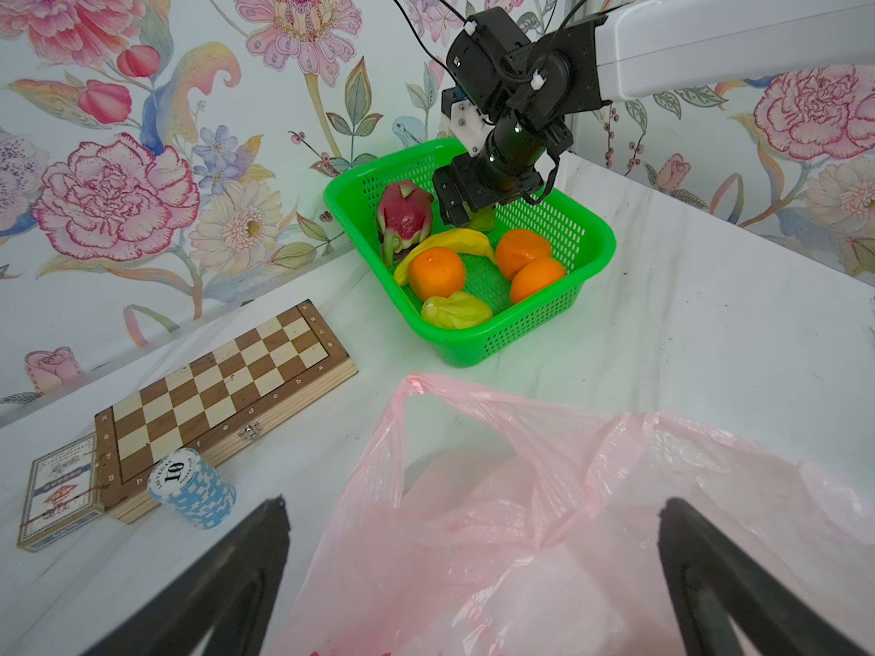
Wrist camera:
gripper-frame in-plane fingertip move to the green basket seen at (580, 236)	139 mm right, 58 mm down.
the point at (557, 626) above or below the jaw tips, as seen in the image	Below.
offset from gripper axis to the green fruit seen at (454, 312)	16 mm left, 106 mm down.
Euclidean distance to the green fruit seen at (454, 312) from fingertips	325 mm.
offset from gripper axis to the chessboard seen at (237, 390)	250 mm left, 176 mm down.
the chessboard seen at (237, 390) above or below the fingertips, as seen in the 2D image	Above.
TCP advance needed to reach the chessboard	273 mm.
